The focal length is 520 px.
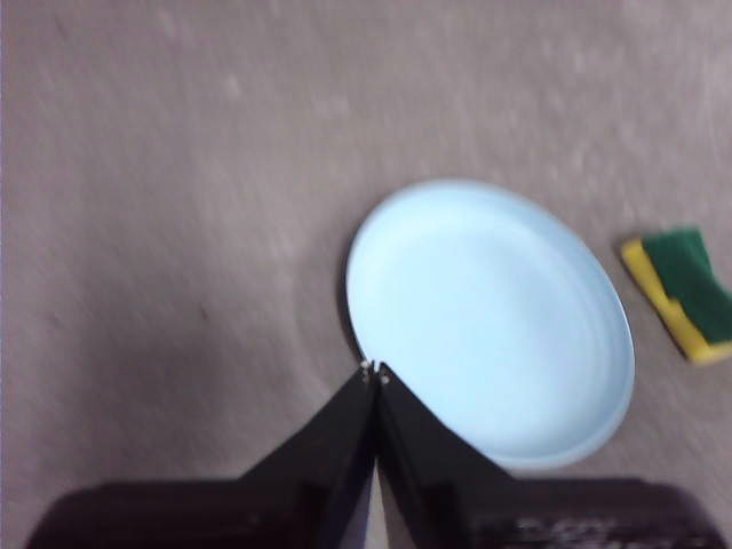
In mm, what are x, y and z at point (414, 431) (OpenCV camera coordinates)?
(7, 28, 93)

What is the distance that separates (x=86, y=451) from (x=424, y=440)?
9.02 inches

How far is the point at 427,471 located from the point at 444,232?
318 millimetres

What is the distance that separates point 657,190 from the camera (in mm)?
508

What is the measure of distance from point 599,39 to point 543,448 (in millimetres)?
548

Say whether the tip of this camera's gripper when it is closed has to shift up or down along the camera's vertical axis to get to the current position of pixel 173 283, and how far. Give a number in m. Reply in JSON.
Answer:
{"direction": "up", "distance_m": 0.022}

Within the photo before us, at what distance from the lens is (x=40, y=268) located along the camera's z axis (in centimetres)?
29.4

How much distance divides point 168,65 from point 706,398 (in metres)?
0.481

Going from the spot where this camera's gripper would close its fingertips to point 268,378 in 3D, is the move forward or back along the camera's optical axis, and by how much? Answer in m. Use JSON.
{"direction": "forward", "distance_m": 0.166}

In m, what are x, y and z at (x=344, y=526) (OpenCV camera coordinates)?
(-0.005, 0.041, 0.086)

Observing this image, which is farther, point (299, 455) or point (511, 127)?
point (511, 127)

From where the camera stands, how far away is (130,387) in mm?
275

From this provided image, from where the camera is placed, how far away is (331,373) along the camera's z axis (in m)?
0.312

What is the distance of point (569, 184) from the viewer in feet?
1.559

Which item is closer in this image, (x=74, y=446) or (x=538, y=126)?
(x=74, y=446)

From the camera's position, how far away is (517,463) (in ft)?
0.967

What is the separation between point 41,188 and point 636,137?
21.21 inches

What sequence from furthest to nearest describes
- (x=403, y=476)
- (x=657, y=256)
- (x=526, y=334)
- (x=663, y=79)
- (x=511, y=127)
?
(x=663, y=79)
(x=511, y=127)
(x=657, y=256)
(x=526, y=334)
(x=403, y=476)

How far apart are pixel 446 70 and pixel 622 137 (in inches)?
7.78

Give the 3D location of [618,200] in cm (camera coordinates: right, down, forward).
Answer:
(22.5, -6.9, 48.3)

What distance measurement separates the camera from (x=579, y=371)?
34.8 centimetres

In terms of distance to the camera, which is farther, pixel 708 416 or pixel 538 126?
pixel 538 126

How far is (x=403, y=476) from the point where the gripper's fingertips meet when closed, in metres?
0.049

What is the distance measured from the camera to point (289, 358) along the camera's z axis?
0.309 m

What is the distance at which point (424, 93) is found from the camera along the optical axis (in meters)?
0.484

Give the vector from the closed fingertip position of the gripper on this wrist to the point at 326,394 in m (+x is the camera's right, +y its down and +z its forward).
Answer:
(-0.028, 0.043, 0.171)

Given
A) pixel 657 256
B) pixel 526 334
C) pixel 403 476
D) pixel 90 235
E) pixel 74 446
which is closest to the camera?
pixel 403 476
